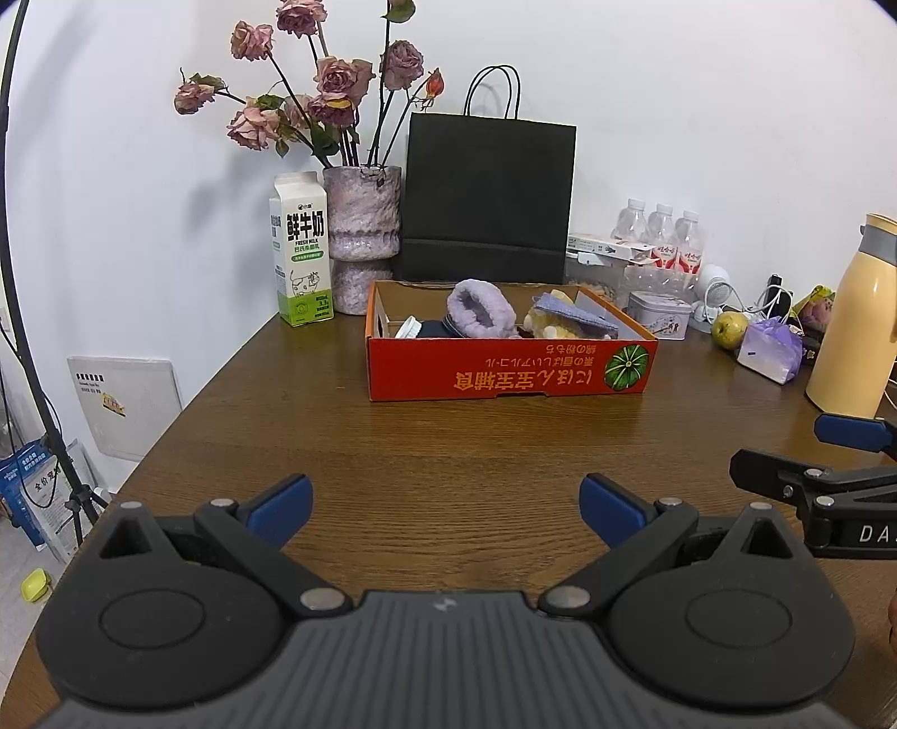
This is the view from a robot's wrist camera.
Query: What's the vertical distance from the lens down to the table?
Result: approximately 8.8 inches
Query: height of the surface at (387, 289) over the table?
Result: approximately 2.3 inches
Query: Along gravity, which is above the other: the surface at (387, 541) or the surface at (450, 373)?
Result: the surface at (450, 373)
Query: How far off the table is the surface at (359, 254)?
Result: approximately 4.1 inches
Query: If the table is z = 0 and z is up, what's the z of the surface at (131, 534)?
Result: approximately 6.1 inches
